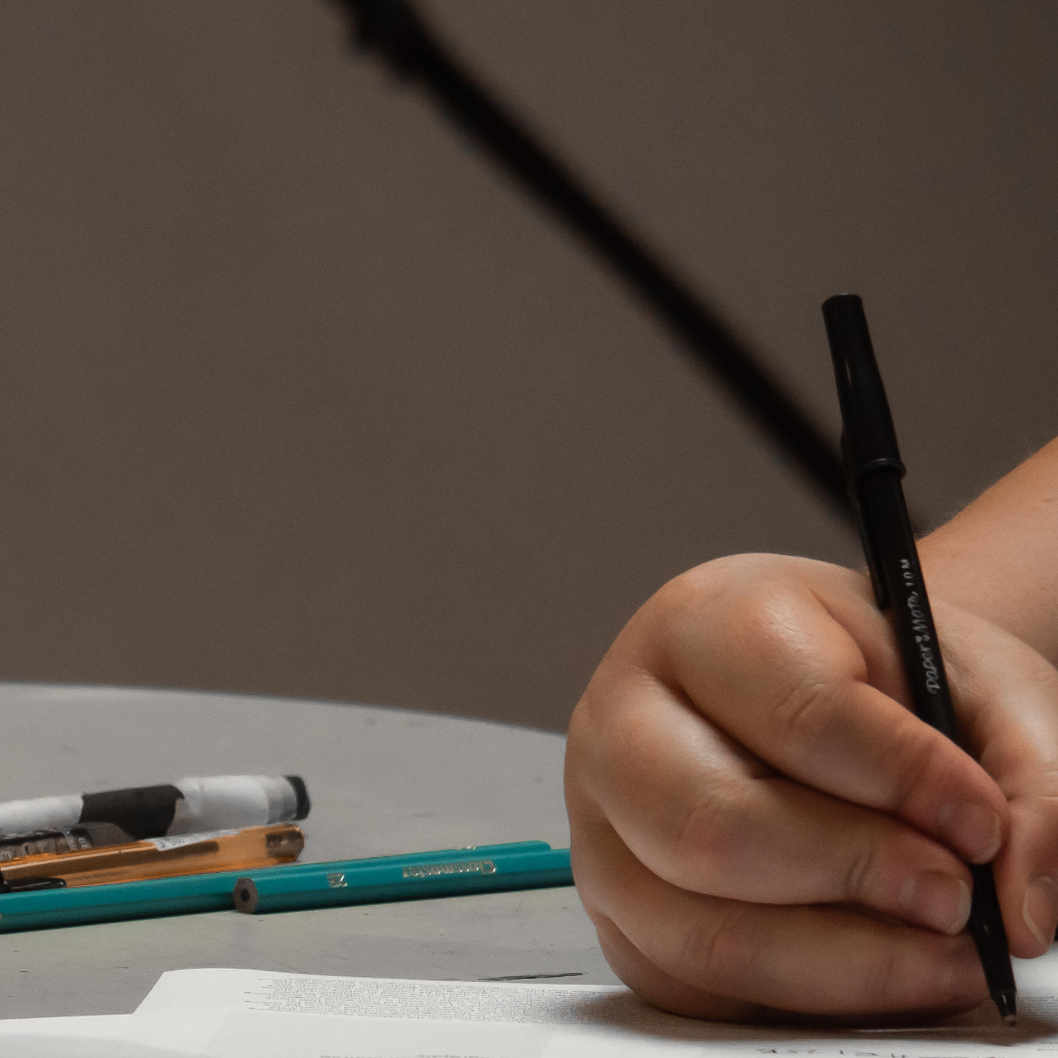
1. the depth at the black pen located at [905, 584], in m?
0.874 metres.
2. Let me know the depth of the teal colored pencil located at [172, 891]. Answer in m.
0.926 metres.
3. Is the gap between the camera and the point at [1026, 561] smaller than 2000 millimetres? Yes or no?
Yes.
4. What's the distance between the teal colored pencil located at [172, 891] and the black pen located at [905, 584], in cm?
17.0 centimetres.
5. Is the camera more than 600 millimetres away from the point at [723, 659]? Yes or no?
Yes.
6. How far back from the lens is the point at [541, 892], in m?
0.963 metres.
